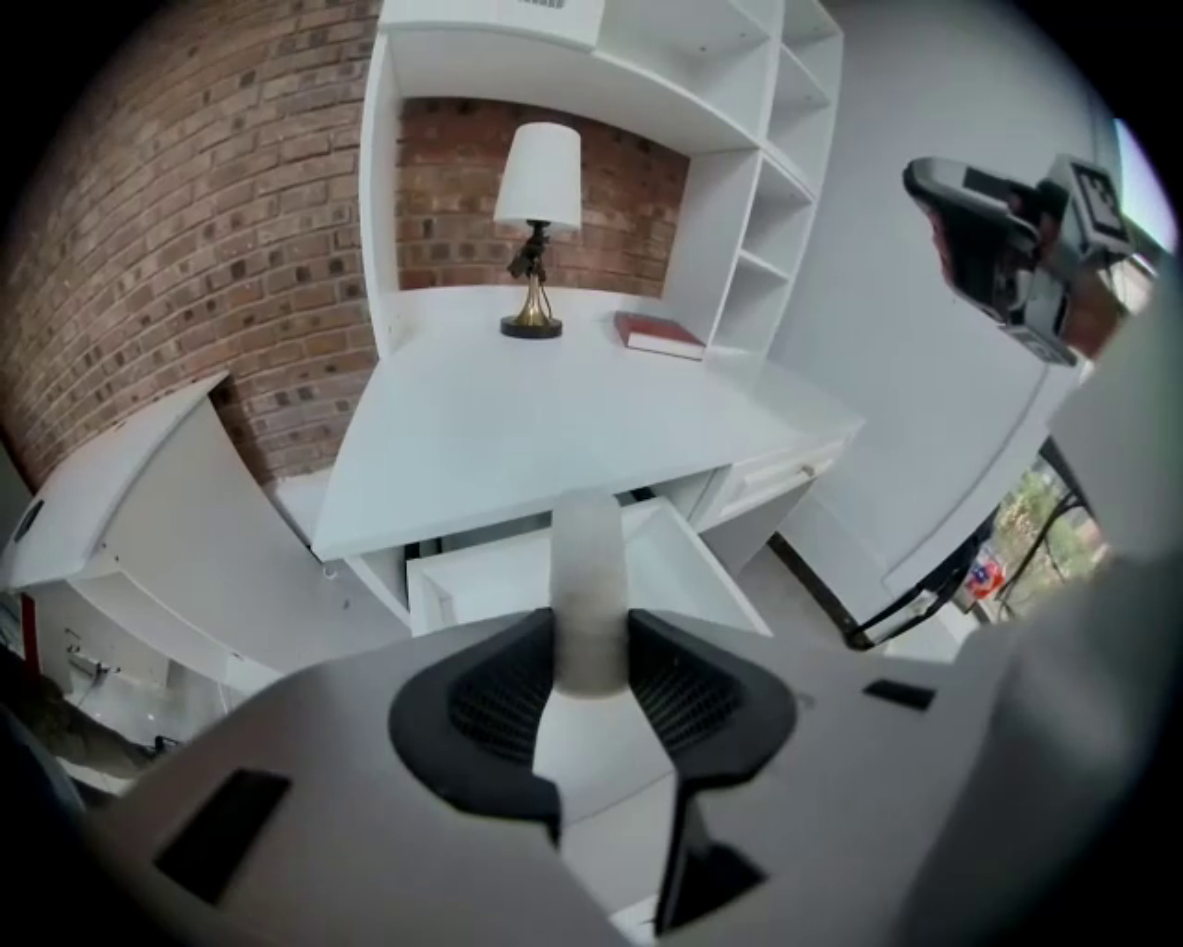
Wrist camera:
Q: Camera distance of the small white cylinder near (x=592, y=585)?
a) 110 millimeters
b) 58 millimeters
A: a) 110 millimeters
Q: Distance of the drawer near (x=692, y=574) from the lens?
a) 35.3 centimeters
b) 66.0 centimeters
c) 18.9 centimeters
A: a) 35.3 centimeters
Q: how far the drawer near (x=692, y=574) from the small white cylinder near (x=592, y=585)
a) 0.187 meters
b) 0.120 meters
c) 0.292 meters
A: c) 0.292 meters
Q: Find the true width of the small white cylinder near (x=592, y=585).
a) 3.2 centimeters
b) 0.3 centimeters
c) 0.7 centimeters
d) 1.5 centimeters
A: a) 3.2 centimeters
